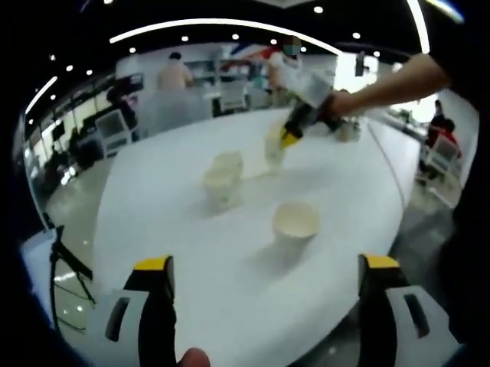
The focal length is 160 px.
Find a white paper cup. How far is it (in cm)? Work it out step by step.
Position in the image: (295, 221)
Edges: (272, 224), (319, 224)
Span in pixels = 319 − 272 = 47 px
Actual span ≈ 7.0 cm
Distance from the camera = focal length × actual span ÷ span in pixels = 160 × 7.0 ÷ 47 = 23.8 cm
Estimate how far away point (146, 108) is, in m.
0.78
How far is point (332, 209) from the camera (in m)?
0.38
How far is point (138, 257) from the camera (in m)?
0.25
